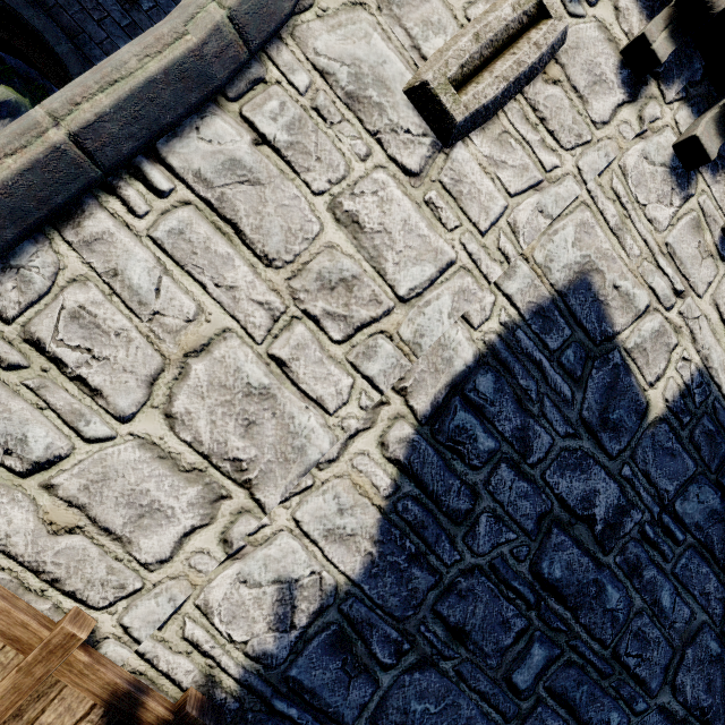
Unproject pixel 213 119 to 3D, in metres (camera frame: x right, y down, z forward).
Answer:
(-0.99, -1.61, 2.40)

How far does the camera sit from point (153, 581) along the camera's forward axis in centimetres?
239

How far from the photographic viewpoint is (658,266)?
3492 millimetres

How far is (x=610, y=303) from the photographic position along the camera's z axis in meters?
3.35

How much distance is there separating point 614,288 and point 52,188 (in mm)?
4318

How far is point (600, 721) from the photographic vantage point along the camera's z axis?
3.47 meters

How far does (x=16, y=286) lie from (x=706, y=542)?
248 inches

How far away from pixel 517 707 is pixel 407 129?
496cm

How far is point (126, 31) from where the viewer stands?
4.44 meters

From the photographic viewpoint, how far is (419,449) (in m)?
2.90

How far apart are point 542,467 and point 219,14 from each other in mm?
4025

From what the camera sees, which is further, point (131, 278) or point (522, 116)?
point (522, 116)

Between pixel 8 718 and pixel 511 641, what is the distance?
3541mm

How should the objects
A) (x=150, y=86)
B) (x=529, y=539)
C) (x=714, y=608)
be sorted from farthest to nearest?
(x=714, y=608)
(x=529, y=539)
(x=150, y=86)

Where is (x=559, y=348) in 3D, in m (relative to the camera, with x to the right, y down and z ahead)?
(1.75, -0.13, 3.22)

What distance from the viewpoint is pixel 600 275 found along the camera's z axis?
331 cm

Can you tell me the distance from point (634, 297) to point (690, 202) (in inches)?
46.3

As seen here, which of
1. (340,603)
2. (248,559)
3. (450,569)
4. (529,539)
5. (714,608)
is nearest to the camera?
(248,559)

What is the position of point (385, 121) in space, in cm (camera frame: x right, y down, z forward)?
(17, -180, 271)

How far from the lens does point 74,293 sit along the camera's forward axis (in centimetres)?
223

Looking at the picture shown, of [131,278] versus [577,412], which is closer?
[131,278]

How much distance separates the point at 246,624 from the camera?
2.59 m

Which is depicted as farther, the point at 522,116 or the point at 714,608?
the point at 714,608
